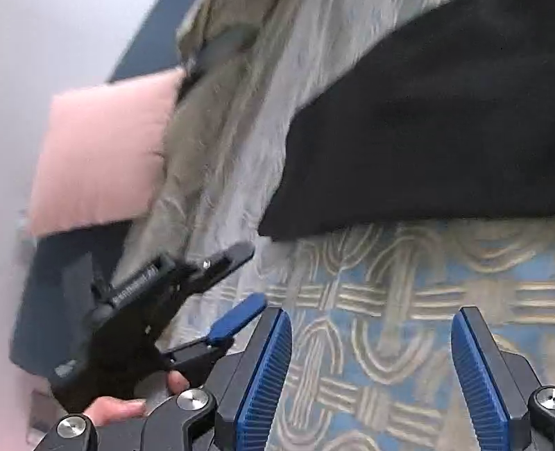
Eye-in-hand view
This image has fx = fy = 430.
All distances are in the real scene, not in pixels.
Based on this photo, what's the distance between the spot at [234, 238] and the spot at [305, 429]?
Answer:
about 11.2 inches
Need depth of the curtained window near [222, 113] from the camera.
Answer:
This photo doesn't show any curtained window.
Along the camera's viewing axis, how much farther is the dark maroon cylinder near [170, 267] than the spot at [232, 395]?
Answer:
There isn't a dark maroon cylinder in this view.
